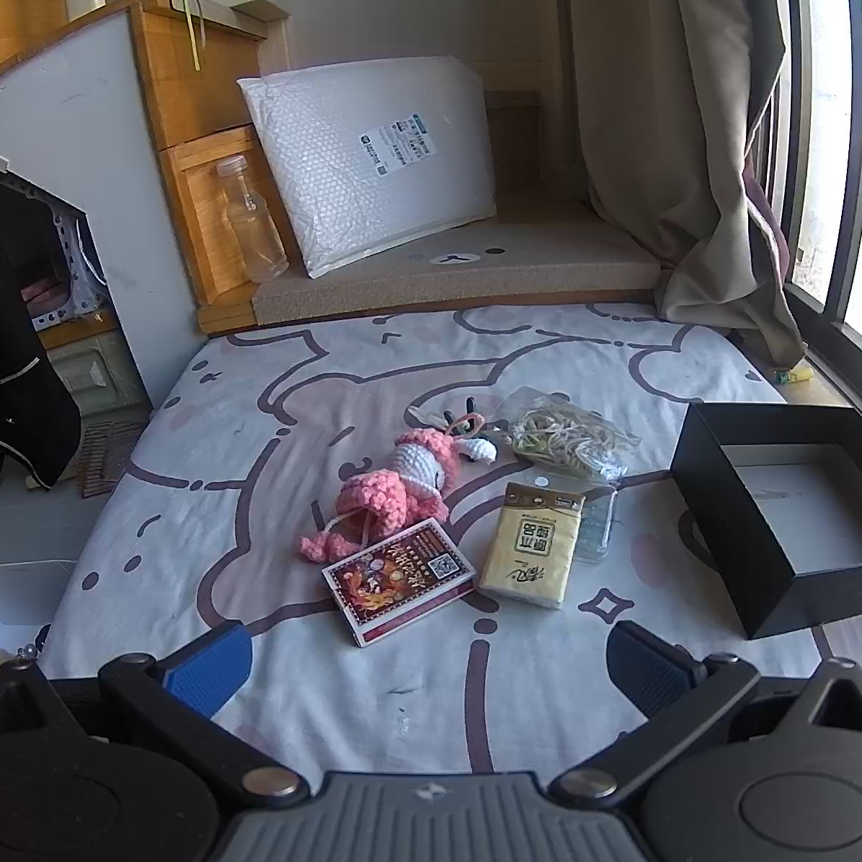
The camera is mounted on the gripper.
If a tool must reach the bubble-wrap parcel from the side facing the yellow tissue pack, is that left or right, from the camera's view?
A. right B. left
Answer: A.
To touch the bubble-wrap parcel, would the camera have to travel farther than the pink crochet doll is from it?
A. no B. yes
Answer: B.
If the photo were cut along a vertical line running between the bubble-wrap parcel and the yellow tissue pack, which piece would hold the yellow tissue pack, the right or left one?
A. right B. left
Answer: A.
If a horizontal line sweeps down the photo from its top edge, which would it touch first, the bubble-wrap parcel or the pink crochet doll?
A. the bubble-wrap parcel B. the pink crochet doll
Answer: A.
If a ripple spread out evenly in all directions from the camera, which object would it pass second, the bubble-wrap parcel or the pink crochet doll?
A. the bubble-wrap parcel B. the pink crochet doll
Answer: A.
